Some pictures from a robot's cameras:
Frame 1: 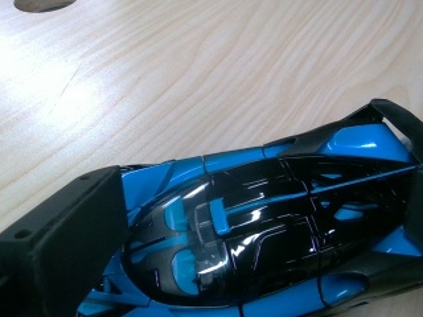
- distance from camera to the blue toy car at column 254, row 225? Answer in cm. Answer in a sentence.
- That's 8.7 cm.
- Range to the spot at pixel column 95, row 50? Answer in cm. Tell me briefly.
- Depth: 19.9 cm.
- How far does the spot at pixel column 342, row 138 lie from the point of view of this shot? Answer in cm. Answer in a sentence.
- Its depth is about 10.9 cm.
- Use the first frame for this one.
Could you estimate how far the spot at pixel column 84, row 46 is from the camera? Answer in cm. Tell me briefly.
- Roughly 20.2 cm.
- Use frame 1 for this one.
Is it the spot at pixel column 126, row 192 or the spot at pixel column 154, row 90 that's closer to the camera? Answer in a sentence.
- I'd say the spot at pixel column 126, row 192.
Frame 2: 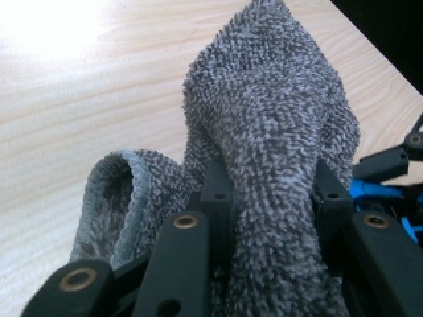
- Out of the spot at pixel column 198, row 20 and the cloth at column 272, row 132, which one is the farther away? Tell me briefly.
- Looks like the spot at pixel column 198, row 20.
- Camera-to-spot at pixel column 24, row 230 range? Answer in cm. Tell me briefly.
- Around 14.8 cm.
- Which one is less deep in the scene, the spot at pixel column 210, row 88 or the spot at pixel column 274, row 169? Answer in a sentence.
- That would be the spot at pixel column 274, row 169.
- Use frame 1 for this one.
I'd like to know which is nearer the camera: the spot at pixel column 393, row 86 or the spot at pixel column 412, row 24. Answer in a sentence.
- It's the spot at pixel column 393, row 86.
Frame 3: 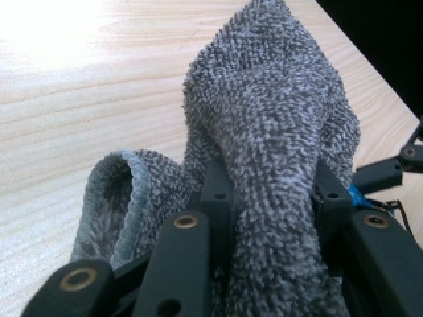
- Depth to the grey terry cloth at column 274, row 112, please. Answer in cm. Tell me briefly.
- Depth: 8.2 cm.
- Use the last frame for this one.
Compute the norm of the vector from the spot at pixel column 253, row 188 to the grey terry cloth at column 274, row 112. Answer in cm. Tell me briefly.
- Roughly 2.4 cm.
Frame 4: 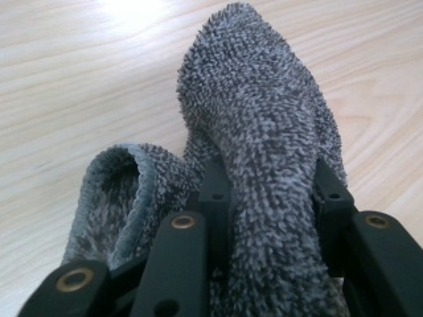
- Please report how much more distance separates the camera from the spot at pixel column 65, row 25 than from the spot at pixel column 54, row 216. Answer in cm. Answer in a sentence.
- Depth difference is 4.8 cm.
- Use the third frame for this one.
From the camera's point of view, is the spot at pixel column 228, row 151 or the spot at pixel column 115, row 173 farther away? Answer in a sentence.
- The spot at pixel column 115, row 173 is farther.
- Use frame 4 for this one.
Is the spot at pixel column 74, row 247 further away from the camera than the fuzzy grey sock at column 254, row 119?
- Yes
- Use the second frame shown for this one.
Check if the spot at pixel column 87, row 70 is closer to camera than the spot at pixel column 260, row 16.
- No
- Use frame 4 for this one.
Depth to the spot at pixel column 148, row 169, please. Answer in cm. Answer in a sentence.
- The camera is 9.3 cm from the spot at pixel column 148, row 169.
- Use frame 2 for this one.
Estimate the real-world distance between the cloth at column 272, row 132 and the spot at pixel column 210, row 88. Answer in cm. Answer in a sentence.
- My estimate is 3.2 cm.
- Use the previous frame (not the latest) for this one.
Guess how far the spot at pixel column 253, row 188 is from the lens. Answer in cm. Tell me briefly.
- About 7.4 cm from the camera.
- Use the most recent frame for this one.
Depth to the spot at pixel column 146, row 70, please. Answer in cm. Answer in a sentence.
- I'd say 17.4 cm.
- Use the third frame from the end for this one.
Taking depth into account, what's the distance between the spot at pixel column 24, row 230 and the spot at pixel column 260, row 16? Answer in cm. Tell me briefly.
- approx 14.6 cm
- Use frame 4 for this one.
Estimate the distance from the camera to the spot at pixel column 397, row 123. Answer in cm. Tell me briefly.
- Roughly 18.4 cm from the viewpoint.
